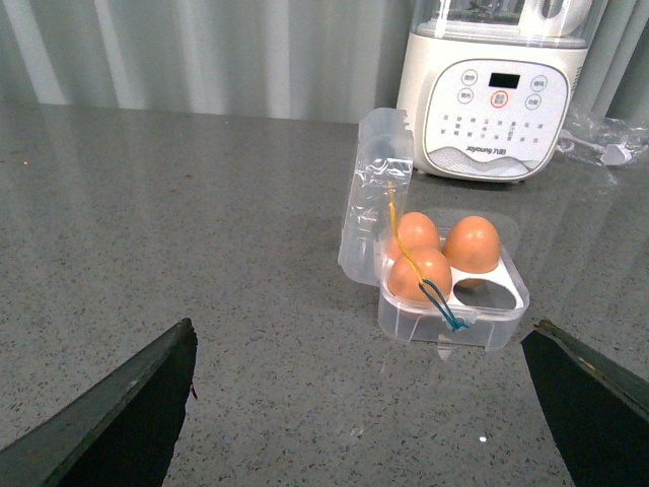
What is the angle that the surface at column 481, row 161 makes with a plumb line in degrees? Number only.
4
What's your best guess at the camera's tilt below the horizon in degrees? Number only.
32
